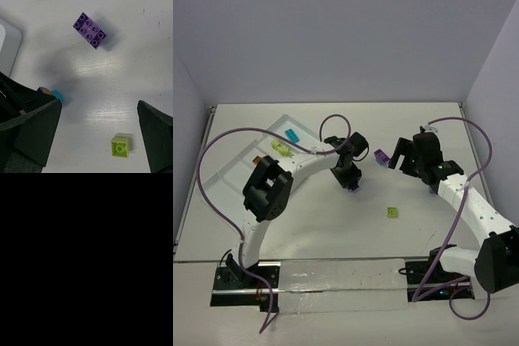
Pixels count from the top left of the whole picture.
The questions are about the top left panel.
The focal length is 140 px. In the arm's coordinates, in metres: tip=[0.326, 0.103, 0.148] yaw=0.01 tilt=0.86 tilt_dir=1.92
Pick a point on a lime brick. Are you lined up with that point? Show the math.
Lime brick: at (119, 147)
Where the gripper would land if lowered vertically: (127, 90)
Offset right in the picture ≈ -0.010 m
Offset up in the picture ≈ -0.112 m
Picture right, in the arm's axes = (cos(yaw), sin(yaw)) = (cos(0.01), sin(0.01)) = (1.000, 0.010)
Picture up, in the arm's axes = (-sin(yaw), cos(yaw)) = (-0.010, 1.000)
Move = offset right × picture right + offset up × picture up = -0.010 × (1.000, 0.010) + (-0.112) × (-0.010, 1.000) = (-0.009, -0.112) m
Goal = tip + move = (0.326, 0.103) + (-0.009, -0.112) = (0.317, -0.009) m
Distance to move = √((-0.009)² + (-0.112)²) = 0.112 m
Lined up (within 0.02 m)? 0.112 ≥ 0.02, so no
